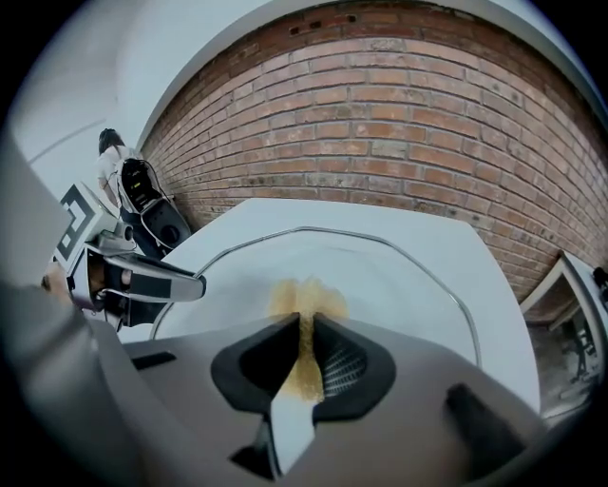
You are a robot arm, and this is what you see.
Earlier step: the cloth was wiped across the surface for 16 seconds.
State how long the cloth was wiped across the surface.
16 seconds
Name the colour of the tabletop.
White
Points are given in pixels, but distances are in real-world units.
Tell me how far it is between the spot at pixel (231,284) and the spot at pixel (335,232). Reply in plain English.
Roughly 0.240 meters in a straight line.
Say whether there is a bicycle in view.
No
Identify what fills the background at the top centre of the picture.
It is a brick wall.
